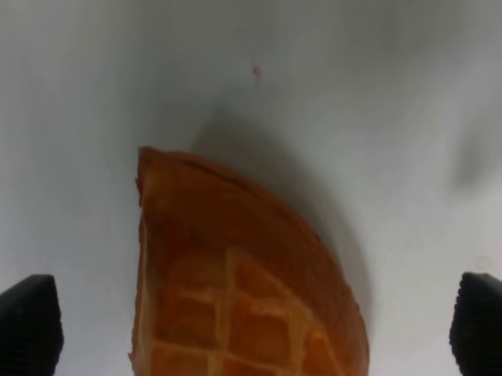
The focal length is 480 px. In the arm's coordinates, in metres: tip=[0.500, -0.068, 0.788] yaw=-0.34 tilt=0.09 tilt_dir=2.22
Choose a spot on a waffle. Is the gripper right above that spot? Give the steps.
Waffle: at (245, 295)
Spot straight below the gripper: (263, 292)
Error right in the picture: about -0.004 m
Error up in the picture: about -0.003 m
Picture right, in the arm's axes = (cos(yaw), sin(yaw)) = (cos(-0.34), sin(-0.34)) = (0.943, -0.333)
Picture up, in the arm's axes = (-sin(yaw), cos(yaw)) = (0.333, 0.943)
Move = error right * picture right + error up * picture up = -0.004 * (0.943, -0.333) + (-0.003) * (0.333, 0.943) = (-0.005, -0.001) m
New position = tip + move = (0.500, -0.068) + (-0.005, -0.001) = (0.495, -0.069) m
Length of the move = sqrt((-0.005)^2 + (-0.001)^2) = 0.005 m
Lined up (within 0.02 m)? 0.005 < 0.02, so yes
